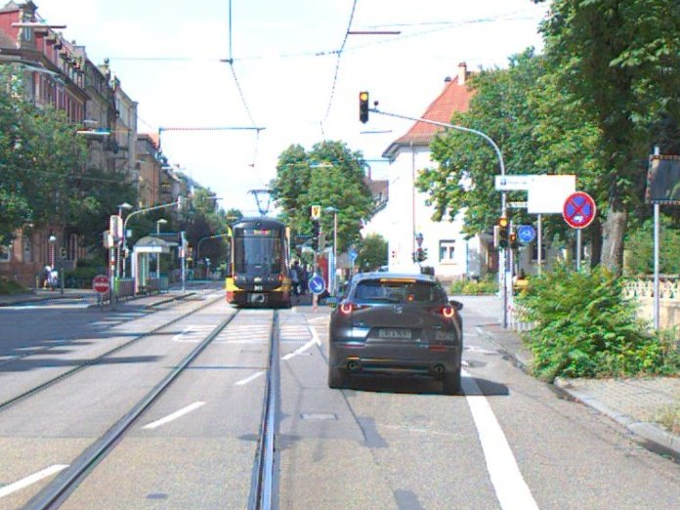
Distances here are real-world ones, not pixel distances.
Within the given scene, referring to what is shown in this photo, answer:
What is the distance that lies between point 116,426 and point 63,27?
3461 centimetres

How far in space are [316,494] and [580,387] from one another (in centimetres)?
1310

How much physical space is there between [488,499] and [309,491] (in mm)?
1272

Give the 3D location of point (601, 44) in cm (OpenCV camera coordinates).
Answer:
(408, -314, 2471)

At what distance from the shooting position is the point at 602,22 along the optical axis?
2514 cm

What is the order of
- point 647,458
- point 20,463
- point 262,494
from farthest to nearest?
point 647,458
point 20,463
point 262,494

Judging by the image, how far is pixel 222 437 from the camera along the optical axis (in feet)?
48.6

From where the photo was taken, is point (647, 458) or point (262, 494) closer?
point (262, 494)

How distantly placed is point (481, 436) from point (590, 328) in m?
9.65

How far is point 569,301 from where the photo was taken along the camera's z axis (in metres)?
24.9

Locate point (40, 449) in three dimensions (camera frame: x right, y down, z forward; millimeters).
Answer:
(-2605, 1616, 13697)

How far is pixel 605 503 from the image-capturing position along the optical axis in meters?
11.2

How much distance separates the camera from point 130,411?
17321 millimetres

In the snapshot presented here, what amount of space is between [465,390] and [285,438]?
7701 mm

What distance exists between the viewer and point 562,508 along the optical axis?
10.8 m

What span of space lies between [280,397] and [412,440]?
17.9 ft

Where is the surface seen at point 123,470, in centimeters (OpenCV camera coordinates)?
(-169, 160, 1229)

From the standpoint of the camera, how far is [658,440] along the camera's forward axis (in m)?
15.9

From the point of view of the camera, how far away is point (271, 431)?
51.7ft

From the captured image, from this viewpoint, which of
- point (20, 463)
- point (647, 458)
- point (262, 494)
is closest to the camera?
point (262, 494)

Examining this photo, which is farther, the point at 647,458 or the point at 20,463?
the point at 647,458

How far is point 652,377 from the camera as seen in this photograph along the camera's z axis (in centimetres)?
2399
